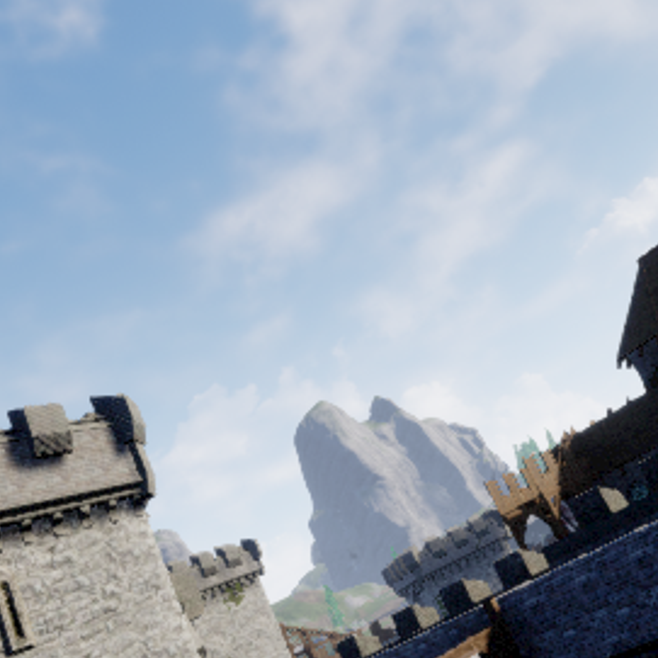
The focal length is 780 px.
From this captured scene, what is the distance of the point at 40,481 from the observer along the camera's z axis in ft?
90.7

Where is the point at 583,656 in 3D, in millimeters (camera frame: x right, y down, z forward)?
(7059, 8976, 20110)

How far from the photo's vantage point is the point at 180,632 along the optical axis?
27.7 m

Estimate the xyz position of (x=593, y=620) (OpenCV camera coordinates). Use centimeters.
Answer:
(723, 787, 1986)

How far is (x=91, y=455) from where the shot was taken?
29242 millimetres

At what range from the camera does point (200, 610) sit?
1385 inches

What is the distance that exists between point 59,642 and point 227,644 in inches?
1625

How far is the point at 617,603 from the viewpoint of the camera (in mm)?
19328

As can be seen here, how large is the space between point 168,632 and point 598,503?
1544 cm

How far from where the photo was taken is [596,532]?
2357 cm

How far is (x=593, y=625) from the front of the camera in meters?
19.9

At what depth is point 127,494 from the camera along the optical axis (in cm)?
2923

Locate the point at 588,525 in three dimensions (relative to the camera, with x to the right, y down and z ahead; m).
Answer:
(8.44, 6.31, 23.74)

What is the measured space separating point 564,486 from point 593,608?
2387 cm

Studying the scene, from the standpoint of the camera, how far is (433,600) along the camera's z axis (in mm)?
73892
